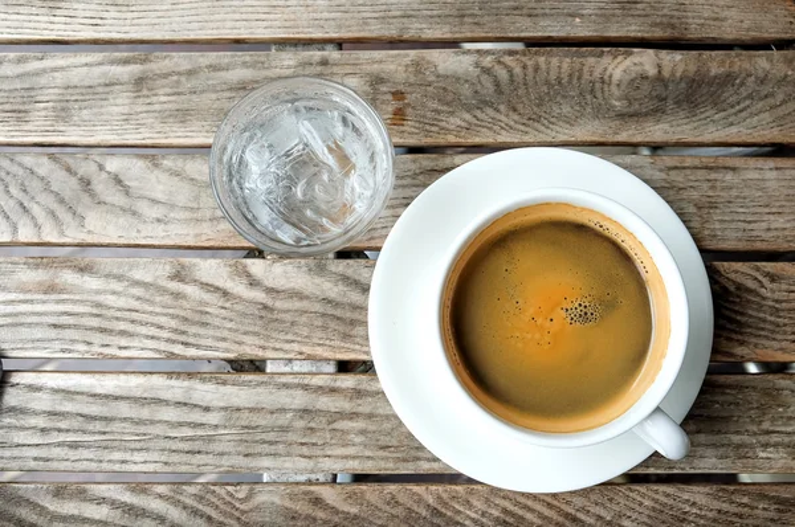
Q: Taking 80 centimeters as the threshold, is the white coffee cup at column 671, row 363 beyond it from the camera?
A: no
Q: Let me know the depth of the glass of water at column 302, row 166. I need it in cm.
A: About 51.5 centimeters.
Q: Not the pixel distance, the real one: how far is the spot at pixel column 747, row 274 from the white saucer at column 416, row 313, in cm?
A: Close to 15.0 centimeters.
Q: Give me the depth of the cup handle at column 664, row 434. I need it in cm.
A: It's about 42.8 centimeters away.
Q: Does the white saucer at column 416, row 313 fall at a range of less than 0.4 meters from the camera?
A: no
